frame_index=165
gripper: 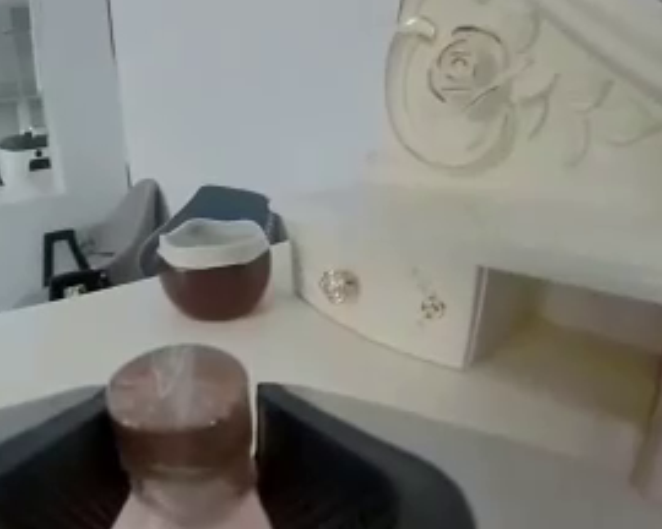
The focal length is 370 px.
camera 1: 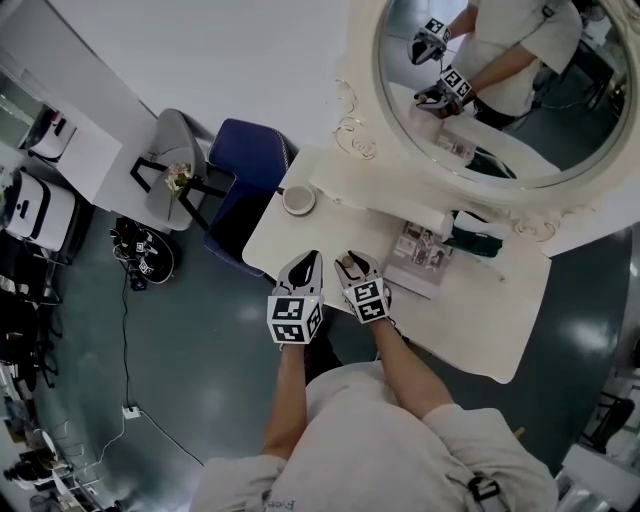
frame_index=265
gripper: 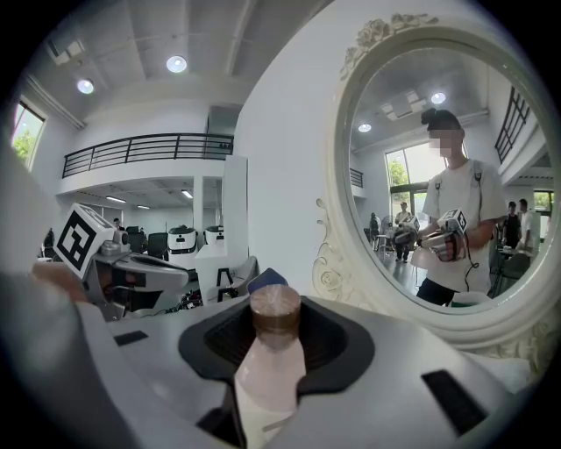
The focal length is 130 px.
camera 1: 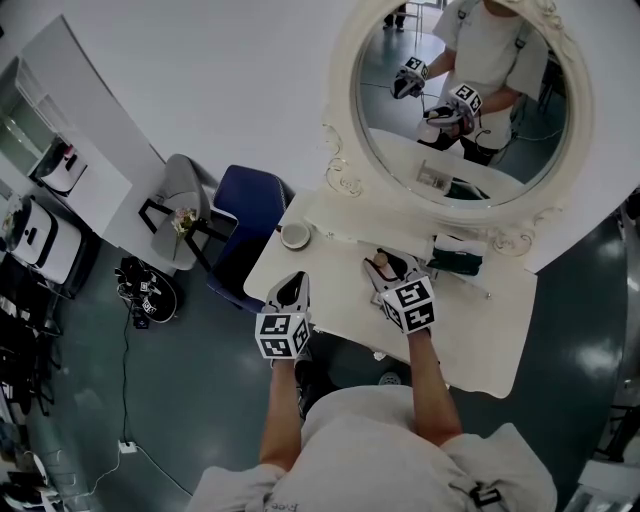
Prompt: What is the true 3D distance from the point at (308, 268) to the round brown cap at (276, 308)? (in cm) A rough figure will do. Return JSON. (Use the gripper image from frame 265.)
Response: {"estimate_cm": 41}

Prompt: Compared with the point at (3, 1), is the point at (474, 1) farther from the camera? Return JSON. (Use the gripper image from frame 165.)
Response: {"estimate": false}

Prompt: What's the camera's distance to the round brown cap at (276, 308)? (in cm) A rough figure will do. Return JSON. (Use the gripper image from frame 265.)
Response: {"estimate_cm": 8}

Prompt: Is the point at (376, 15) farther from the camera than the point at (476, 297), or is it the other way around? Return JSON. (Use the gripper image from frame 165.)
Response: {"estimate": "point at (376, 15)"}

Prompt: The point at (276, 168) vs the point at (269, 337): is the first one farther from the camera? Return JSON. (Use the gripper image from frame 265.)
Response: {"estimate": true}

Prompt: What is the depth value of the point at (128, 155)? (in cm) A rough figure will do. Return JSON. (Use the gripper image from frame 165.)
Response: {"estimate_cm": 111}

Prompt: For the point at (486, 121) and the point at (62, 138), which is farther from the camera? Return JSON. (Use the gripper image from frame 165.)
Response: {"estimate": "point at (62, 138)"}

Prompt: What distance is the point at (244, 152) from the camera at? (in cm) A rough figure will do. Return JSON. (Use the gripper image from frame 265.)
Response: {"estimate_cm": 151}

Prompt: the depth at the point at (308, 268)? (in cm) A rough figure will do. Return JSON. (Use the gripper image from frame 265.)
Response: {"estimate_cm": 46}

